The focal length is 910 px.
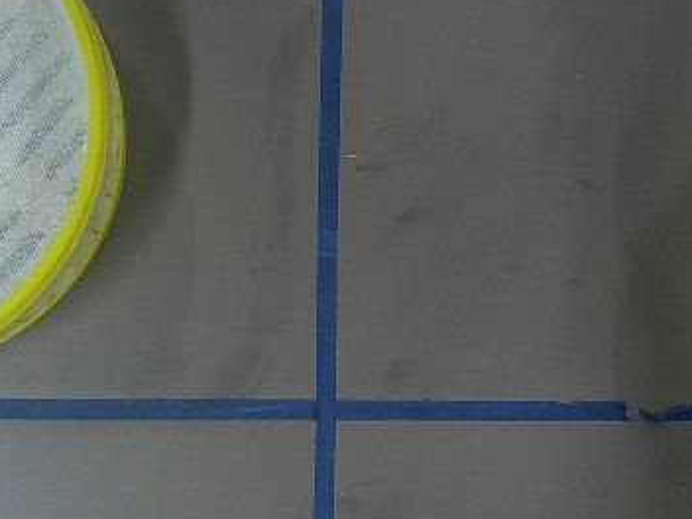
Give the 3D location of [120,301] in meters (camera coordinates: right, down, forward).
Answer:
(-0.108, 0.020, 0.435)

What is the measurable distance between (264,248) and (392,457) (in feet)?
0.395

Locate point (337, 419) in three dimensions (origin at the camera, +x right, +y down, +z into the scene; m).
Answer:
(-0.004, 0.079, 0.443)

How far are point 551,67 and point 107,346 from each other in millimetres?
256

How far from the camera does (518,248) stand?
0.452m

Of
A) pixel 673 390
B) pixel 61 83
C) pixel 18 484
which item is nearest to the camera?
pixel 61 83

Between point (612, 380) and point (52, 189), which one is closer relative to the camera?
point (52, 189)

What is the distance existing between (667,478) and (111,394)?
0.282m

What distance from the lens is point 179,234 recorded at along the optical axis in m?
0.438

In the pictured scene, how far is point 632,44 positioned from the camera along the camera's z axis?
45.9cm

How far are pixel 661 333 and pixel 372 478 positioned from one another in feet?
0.538

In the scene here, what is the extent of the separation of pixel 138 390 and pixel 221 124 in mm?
133

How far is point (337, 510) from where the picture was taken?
442 mm

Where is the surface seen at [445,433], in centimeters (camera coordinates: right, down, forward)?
(4.9, 8.7, 44.7)

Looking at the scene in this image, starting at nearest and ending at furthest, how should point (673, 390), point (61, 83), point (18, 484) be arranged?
1. point (61, 83)
2. point (18, 484)
3. point (673, 390)

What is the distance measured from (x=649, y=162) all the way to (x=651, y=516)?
7.08 inches

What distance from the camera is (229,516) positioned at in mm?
437

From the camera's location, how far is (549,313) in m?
0.453

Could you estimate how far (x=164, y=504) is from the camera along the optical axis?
434 millimetres

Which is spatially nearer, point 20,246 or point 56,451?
point 20,246

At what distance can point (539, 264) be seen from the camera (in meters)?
0.453

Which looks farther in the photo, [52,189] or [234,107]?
[234,107]

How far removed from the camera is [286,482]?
440mm
